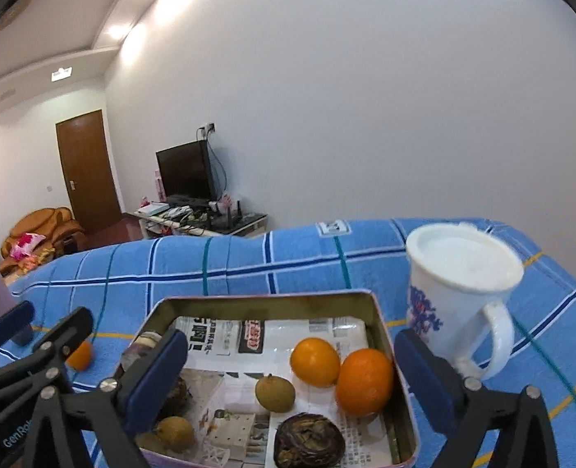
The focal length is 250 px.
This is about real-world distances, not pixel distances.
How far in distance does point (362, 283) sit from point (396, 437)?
0.520ft

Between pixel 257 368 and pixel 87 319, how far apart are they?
139 millimetres

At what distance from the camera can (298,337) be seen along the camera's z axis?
21.3 cm

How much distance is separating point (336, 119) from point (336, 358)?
1.17m

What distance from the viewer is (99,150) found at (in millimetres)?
3265

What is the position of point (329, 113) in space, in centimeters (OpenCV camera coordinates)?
(20.0, -59.5, 112.6)

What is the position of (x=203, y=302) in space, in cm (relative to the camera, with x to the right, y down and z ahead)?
(-7.8, 6.2, 21.8)

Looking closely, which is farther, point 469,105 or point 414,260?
point 469,105

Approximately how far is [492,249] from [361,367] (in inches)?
5.59

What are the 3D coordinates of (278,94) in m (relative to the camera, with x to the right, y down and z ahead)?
(-0.052, -0.782, 1.249)

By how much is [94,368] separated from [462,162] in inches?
47.66

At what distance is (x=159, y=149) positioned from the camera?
2.25m

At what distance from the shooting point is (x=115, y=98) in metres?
2.71

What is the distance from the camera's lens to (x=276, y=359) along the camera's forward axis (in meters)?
0.20

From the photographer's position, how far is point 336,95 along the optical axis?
1.06 metres

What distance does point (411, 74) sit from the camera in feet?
2.68

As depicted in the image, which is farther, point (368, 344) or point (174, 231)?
point (174, 231)

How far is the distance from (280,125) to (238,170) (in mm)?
474

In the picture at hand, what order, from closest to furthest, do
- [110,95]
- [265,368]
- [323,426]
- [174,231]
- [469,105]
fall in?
[323,426] < [265,368] < [469,105] < [174,231] < [110,95]

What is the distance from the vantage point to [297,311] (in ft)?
0.72

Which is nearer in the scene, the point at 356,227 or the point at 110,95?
the point at 356,227

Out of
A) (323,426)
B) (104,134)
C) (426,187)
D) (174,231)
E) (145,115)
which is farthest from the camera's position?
(104,134)

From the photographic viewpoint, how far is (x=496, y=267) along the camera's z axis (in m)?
0.13
